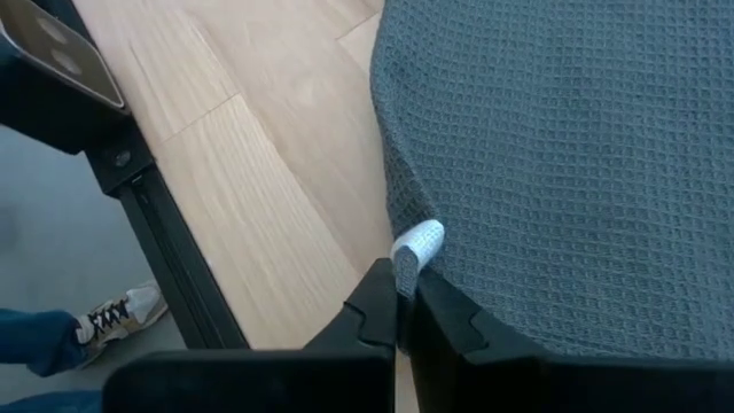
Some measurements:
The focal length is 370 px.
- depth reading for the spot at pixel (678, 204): 12.3 centimeters
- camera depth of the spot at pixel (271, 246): 14.1 centimeters
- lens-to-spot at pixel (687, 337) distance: 11.1 centimeters
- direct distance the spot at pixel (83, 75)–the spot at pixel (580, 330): 19.6 centimeters
